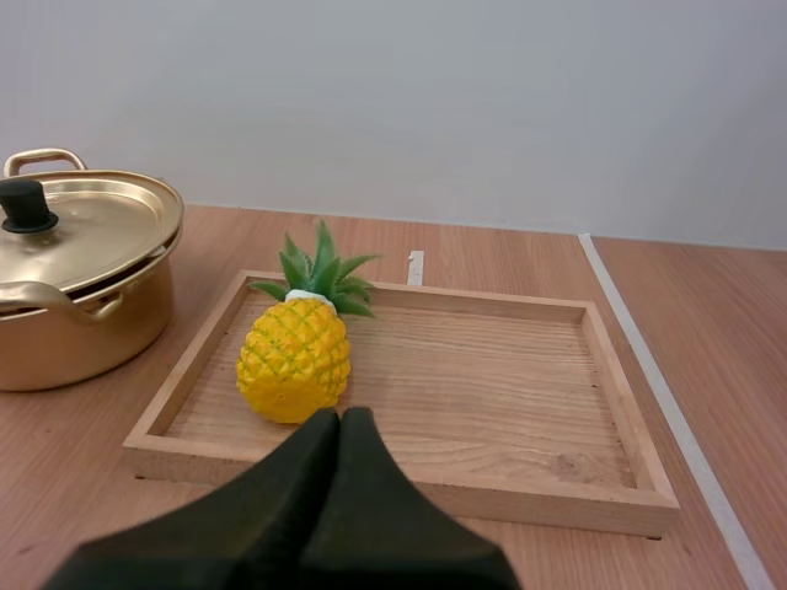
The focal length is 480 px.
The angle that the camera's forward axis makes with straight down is 54°.
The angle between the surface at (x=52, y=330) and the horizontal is 72°.
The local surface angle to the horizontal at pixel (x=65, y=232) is 6°.
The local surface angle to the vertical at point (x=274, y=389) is 2°.
